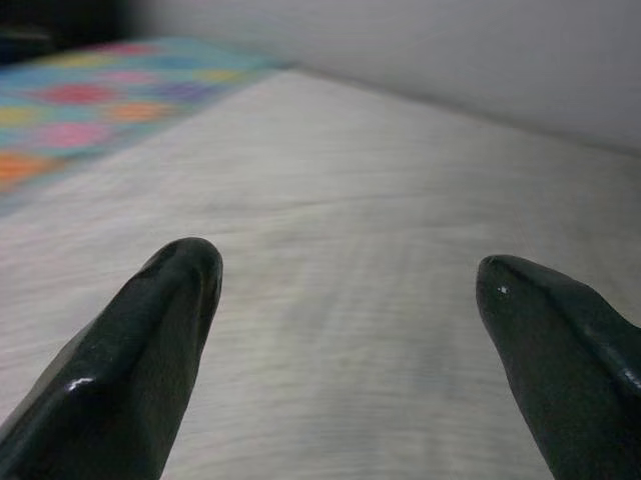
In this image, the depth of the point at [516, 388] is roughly 3 inches.
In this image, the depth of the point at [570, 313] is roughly 3 inches.
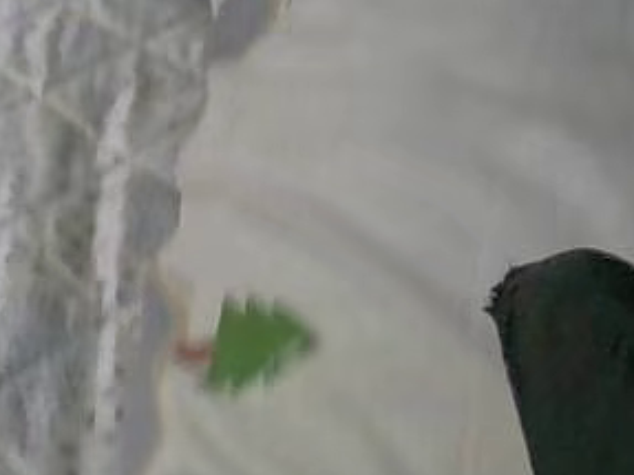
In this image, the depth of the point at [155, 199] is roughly 22 inches.
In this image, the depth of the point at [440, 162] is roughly 13 inches.
